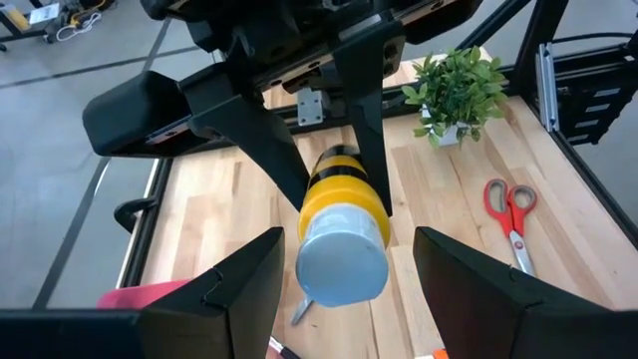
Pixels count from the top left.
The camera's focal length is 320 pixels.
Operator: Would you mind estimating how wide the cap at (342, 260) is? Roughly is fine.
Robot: 3 centimetres.
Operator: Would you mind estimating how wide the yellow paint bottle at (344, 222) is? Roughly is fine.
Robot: 3 centimetres.
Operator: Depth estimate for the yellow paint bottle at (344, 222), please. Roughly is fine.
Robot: 10 centimetres.
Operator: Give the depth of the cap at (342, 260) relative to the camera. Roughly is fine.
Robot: 10 centimetres.
